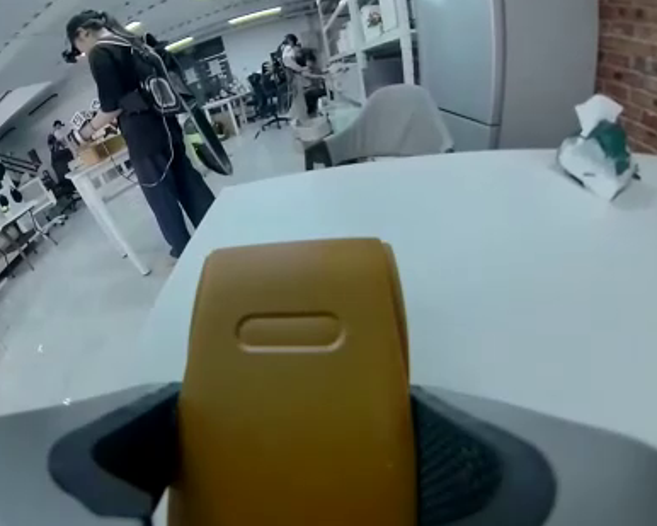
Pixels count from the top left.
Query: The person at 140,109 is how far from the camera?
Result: It's about 0.870 meters away.
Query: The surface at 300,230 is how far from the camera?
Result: It's about 0.269 meters away.
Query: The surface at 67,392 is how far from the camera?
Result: It's about 0.906 meters away.
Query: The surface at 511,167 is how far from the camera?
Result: It's about 0.328 meters away.
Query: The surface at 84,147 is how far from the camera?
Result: It's about 0.953 meters away.
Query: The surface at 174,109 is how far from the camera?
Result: It's about 0.970 meters away.
